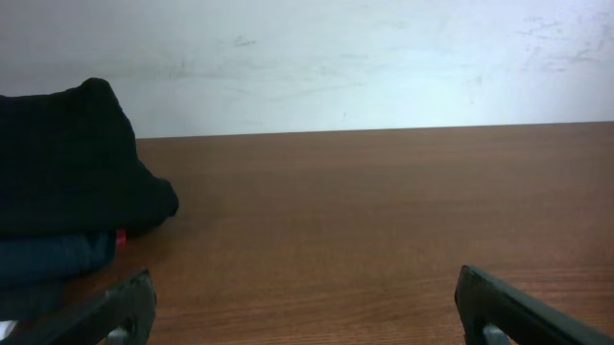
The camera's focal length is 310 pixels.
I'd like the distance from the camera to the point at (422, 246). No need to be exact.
35 cm
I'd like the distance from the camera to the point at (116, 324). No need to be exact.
8 cm
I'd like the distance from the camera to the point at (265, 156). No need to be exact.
54 cm
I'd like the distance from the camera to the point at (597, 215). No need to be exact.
40 cm
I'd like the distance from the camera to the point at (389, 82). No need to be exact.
61 cm
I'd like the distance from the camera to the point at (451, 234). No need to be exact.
37 cm
